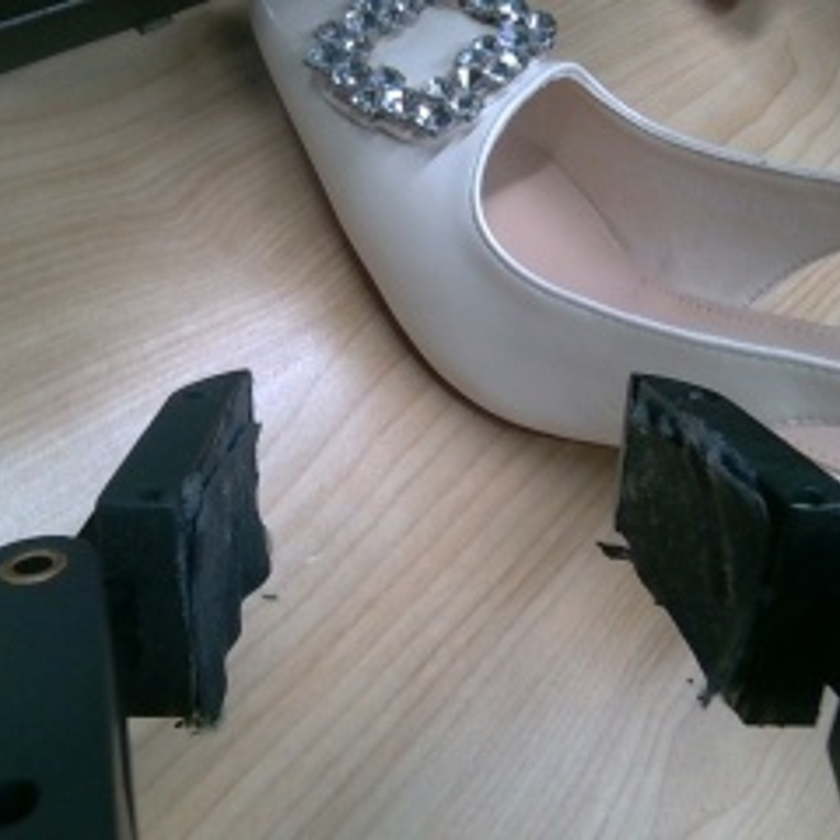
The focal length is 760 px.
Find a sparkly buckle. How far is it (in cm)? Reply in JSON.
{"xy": [418, 113], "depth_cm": 15.9}
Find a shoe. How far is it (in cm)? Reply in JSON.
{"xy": [579, 239], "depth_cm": 20.6}
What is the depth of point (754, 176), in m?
0.17
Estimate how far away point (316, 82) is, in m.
0.17
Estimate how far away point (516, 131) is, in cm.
20.5
